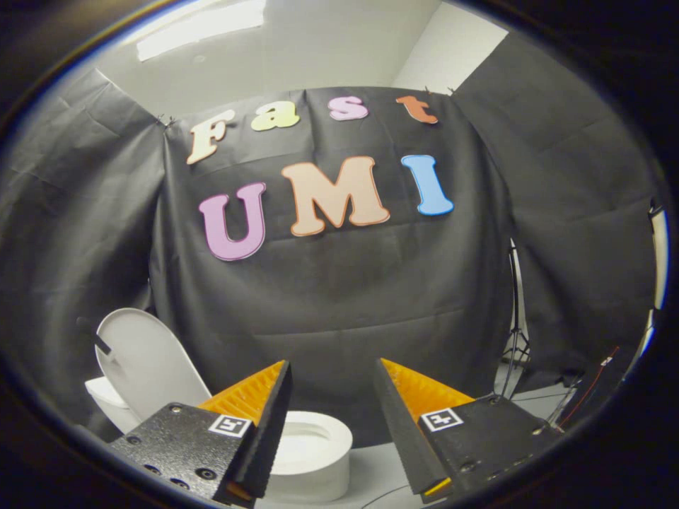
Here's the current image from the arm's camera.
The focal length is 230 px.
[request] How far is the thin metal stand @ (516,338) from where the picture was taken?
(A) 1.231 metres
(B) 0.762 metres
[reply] (B)
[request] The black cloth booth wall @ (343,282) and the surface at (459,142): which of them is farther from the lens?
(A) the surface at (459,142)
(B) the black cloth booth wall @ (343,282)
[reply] (A)
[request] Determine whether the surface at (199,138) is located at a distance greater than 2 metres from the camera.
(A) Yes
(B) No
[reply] (B)
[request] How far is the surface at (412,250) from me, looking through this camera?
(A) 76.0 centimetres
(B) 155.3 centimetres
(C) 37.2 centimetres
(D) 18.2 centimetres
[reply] (A)
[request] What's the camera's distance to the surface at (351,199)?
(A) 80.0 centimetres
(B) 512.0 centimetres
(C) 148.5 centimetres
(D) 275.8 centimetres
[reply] (A)
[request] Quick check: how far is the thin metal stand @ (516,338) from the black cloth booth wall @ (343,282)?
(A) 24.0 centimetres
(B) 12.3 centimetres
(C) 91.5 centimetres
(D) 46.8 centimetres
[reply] (C)
